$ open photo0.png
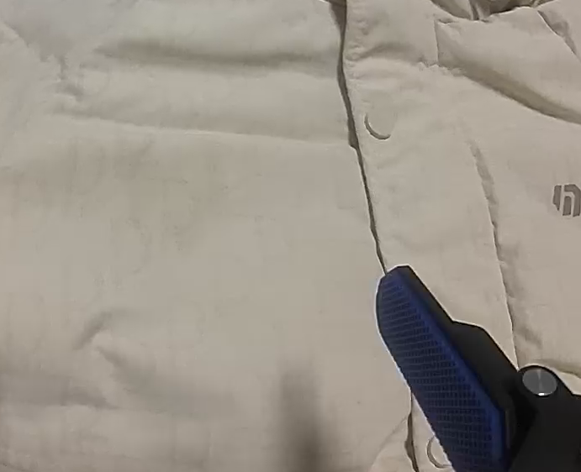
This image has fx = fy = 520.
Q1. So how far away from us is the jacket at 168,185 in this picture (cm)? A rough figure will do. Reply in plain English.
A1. By my estimate, the jacket at 168,185 is 18 centimeters from the camera.

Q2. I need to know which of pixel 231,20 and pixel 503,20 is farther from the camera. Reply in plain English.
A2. Between pixel 503,20 and pixel 231,20, the one that lies farther from the camera is pixel 503,20.

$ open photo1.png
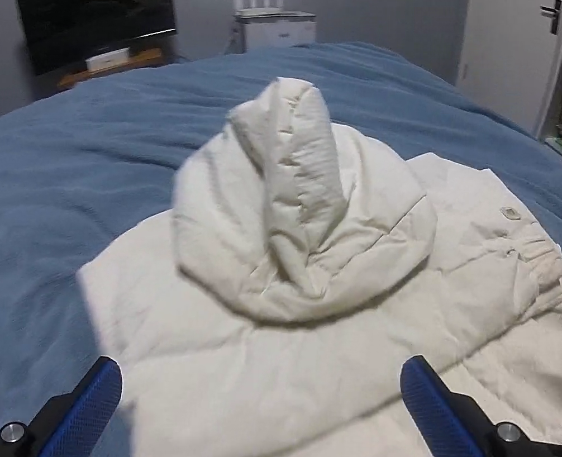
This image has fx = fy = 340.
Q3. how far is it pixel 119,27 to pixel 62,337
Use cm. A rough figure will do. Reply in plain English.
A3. The segment joining pixel 119,27 and pixel 62,337 has a length of 150 centimeters.

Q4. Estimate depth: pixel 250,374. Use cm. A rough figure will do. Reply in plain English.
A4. Pixel 250,374 sits 21 centimeters from the camera.

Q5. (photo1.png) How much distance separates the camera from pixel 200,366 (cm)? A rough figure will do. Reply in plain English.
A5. Pixel 200,366 is at a depth of 21 centimeters.

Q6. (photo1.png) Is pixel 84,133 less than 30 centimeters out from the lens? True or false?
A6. false

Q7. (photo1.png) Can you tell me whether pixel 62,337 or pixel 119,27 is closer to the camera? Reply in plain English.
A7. Depth-wise, of pixel 62,337 and pixel 119,27, the nearer is pixel 62,337.

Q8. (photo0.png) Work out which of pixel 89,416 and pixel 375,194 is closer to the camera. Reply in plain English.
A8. Between pixel 89,416 and pixel 375,194, the one closer to the camera is pixel 89,416.

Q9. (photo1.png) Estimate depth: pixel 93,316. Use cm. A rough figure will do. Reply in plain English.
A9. The distance between the camera and pixel 93,316 comes out to 27 centimeters.

